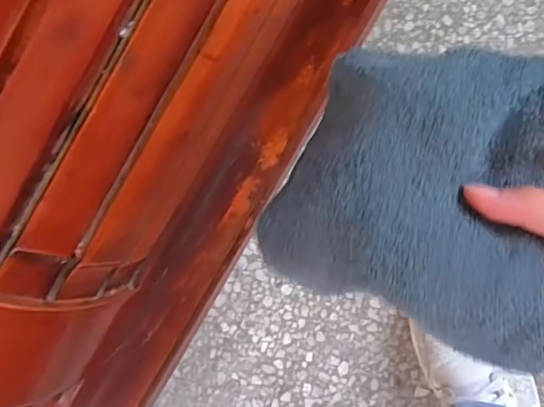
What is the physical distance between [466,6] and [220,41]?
0.379 meters

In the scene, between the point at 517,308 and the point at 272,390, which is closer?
the point at 517,308

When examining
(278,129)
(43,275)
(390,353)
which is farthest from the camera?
(390,353)

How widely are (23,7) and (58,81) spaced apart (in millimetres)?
35

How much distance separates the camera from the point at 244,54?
258mm

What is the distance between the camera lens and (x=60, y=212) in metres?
0.246

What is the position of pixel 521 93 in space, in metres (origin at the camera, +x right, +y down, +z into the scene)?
(0.117, -0.052, 0.200)

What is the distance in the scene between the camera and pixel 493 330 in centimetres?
21.6

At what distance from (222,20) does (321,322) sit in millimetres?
403

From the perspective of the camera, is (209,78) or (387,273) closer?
(387,273)

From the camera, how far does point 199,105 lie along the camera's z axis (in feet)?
0.837

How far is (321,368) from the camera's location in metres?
0.557

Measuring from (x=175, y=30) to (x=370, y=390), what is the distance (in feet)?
1.526

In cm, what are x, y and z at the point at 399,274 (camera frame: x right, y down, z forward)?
(5.9, 3.2, 21.0)

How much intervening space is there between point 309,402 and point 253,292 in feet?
0.469

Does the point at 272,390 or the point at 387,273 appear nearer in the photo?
the point at 387,273

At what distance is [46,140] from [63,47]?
0.045 metres

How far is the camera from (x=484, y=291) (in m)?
0.209

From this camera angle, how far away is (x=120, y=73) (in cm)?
22.8

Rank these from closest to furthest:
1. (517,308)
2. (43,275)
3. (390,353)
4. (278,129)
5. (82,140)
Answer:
(517,308)
(82,140)
(43,275)
(278,129)
(390,353)

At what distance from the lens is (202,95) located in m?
0.252

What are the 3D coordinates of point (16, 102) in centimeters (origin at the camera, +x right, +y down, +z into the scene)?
(-11.7, -4.8, 22.4)

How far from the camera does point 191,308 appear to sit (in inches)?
15.13
